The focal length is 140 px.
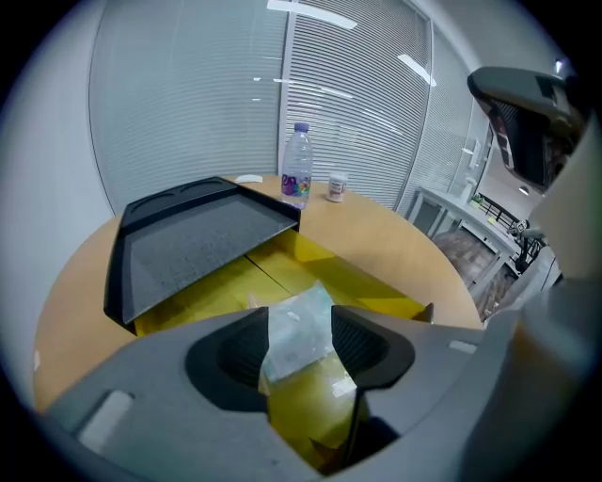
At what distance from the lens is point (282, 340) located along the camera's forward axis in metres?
0.11

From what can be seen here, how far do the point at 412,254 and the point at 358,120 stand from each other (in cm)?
86.4

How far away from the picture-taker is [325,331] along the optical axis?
0.12 meters

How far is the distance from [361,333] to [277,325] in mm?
87

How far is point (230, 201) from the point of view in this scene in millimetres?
216

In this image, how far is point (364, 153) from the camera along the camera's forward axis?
0.82 m

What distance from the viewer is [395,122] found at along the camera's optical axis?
28.23 inches

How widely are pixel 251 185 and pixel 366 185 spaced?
86.2 centimetres

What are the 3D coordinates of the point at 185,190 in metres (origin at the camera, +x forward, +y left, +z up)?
(0.215, 0.217, 0.090)

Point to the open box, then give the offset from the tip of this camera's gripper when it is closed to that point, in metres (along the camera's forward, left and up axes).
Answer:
[350, 276], offset (0.048, -0.049, 0.009)

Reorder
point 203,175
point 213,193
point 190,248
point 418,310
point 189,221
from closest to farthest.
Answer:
point 418,310 → point 190,248 → point 189,221 → point 213,193 → point 203,175

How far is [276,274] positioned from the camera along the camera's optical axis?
0.18 m

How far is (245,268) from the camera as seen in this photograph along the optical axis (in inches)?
7.03

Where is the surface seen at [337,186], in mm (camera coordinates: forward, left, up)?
(394, -105, 152)

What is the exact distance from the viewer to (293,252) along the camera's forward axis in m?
0.20

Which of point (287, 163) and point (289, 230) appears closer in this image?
point (289, 230)

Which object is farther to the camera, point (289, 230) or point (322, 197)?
point (322, 197)

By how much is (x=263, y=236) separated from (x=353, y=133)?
91.8cm
